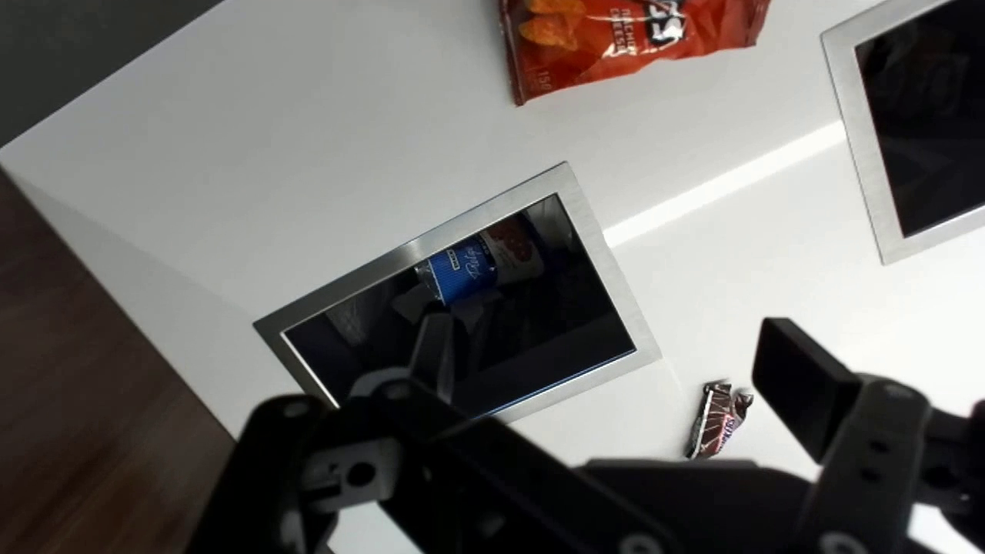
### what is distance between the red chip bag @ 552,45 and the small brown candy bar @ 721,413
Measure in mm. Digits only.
334

